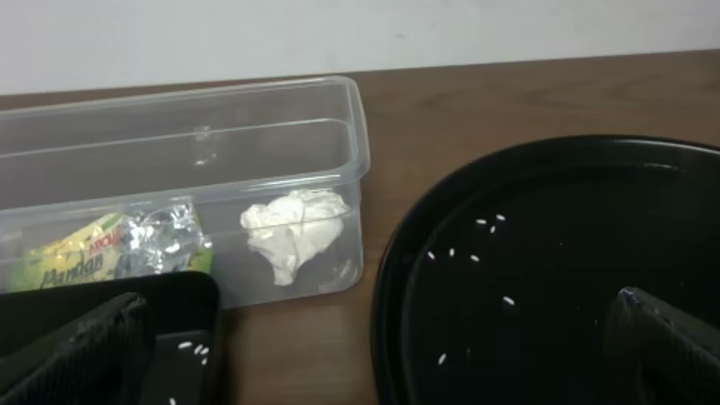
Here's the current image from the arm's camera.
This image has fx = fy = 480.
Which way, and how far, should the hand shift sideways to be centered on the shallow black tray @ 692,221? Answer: Right by 223mm
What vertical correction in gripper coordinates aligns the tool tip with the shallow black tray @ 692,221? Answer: Down by 127mm
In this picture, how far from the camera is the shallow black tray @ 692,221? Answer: Approx. 342mm
